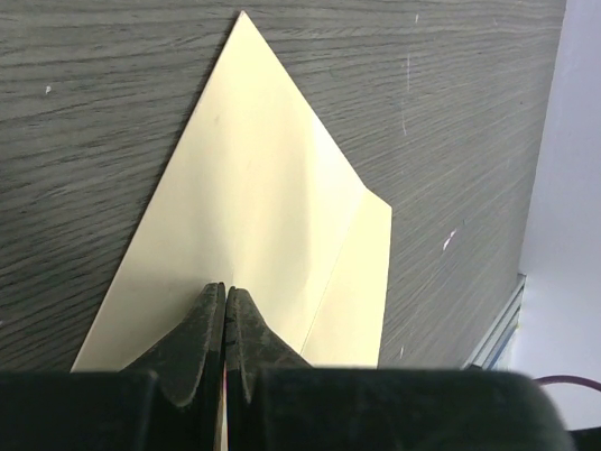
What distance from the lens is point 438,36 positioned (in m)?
0.266

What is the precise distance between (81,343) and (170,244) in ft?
0.116

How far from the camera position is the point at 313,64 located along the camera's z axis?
0.174 m

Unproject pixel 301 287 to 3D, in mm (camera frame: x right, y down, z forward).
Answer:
(0, 25, 195)

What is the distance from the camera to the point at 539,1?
436 mm

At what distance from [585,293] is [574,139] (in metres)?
0.186

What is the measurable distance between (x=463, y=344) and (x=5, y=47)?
0.447 metres

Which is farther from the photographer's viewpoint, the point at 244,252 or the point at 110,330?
the point at 244,252

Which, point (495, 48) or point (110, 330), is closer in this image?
point (110, 330)

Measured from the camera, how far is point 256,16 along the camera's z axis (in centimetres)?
14.5

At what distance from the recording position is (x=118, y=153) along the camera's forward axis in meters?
0.112

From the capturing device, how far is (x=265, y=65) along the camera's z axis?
0.152m

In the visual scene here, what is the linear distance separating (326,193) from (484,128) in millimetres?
220

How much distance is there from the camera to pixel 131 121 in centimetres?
11.3

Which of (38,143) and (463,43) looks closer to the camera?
(38,143)

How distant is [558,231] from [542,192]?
51 mm

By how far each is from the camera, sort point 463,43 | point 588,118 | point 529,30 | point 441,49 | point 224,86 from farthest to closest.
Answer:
1. point 588,118
2. point 529,30
3. point 463,43
4. point 441,49
5. point 224,86

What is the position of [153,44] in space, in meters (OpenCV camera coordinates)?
(-0.036, -0.044, 0.115)

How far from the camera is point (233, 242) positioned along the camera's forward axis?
0.503 ft

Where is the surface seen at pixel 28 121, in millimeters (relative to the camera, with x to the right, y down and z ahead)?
(-55, -21, 92)

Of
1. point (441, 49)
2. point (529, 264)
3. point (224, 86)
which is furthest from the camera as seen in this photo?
point (529, 264)

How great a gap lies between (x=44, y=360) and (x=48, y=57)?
67 millimetres

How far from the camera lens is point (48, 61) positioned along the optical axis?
0.306 feet
